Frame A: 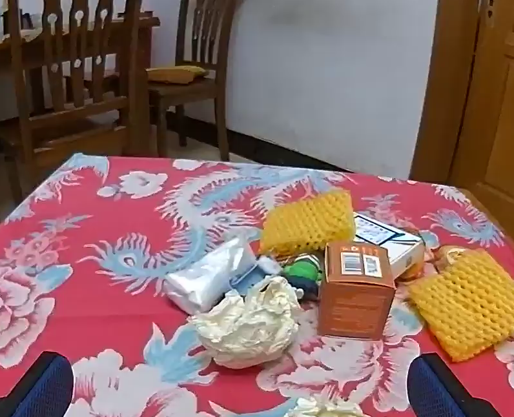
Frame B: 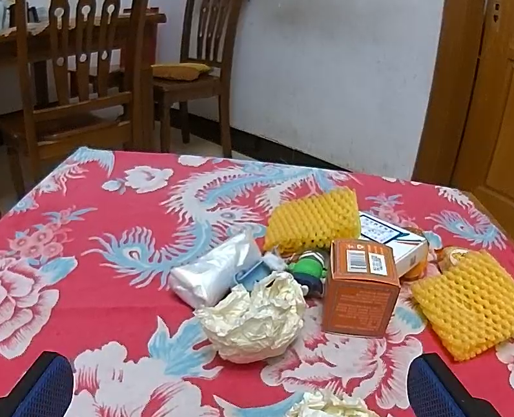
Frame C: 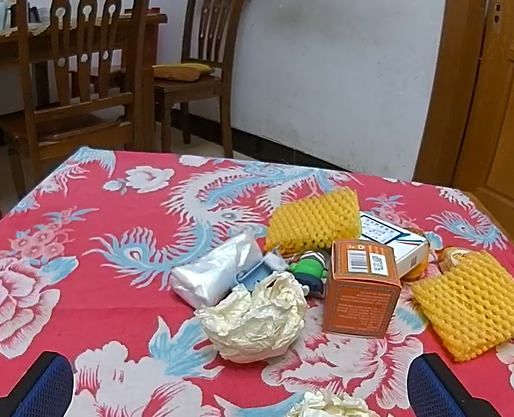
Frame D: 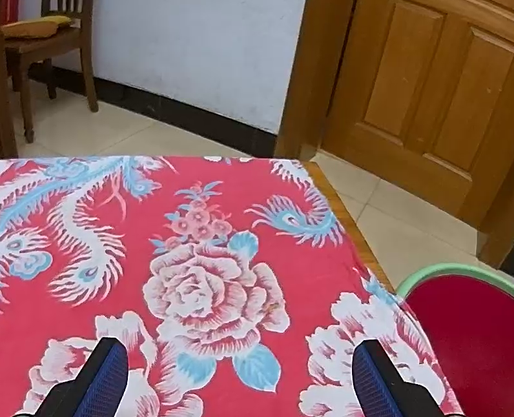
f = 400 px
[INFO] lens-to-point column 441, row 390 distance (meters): 0.26
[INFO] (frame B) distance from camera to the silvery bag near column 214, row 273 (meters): 0.27
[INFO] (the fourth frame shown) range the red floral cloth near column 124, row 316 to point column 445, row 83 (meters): 1.46
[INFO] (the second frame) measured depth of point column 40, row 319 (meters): 0.24
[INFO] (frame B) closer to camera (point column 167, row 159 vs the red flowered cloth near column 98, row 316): red flowered cloth near column 98, row 316
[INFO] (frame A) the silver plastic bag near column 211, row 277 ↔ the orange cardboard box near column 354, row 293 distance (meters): 0.10
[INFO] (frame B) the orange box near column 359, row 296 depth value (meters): 0.24
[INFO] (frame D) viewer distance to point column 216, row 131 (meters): 1.66
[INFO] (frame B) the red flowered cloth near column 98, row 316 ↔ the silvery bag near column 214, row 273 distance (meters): 0.09
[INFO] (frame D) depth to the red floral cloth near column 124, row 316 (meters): 0.28
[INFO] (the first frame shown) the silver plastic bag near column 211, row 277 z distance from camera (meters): 0.27
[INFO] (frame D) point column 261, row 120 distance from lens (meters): 1.55
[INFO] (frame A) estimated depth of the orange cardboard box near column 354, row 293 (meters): 0.24
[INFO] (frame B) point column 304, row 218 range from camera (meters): 0.33
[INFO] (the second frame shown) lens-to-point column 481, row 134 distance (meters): 1.46
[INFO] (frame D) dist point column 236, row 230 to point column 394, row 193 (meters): 1.35
